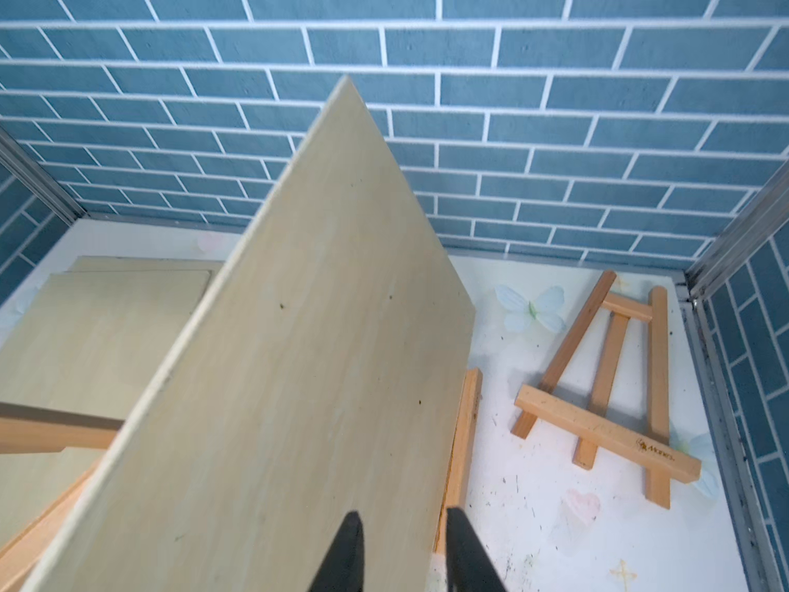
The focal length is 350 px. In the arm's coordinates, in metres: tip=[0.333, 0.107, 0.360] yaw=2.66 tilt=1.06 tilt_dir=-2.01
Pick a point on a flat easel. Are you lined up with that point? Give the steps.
Flat easel: pixel (609, 427)
Spot straight below the gripper: (415, 562)
Error right in the image ≈ 0.225 m
Error up in the image ≈ 0.125 m
Image right, in the arm's axes = (cos(yaw), sin(yaw)) = (cos(2.66), sin(2.66)) = (-0.886, 0.463)
Image up, in the arm's axes = (-sin(yaw), cos(yaw)) = (-0.463, -0.886)
Move = error right · image right + error up · image up = 0.225 · (-0.886, 0.463) + 0.125 · (-0.463, -0.886) = (-0.257, -0.007) m
Goal = tip + move = (0.333, 0.107) + (-0.257, -0.007) = (0.076, 0.100) m
Distance to move = √((-0.257)² + (-0.007)²) = 0.257 m
Lined up (within 0.02 m)? 0.257 ≥ 0.02, so no
